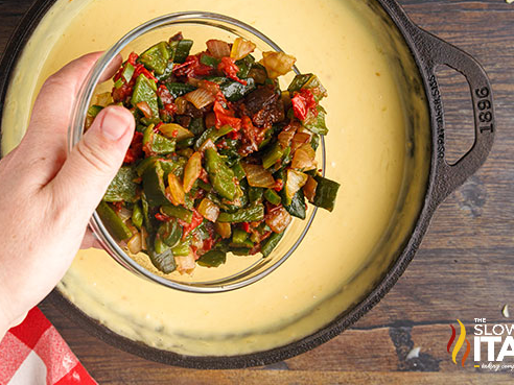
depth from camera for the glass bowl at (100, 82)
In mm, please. ~472 millimetres
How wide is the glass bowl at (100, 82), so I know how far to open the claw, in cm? ~14.9 centimetres
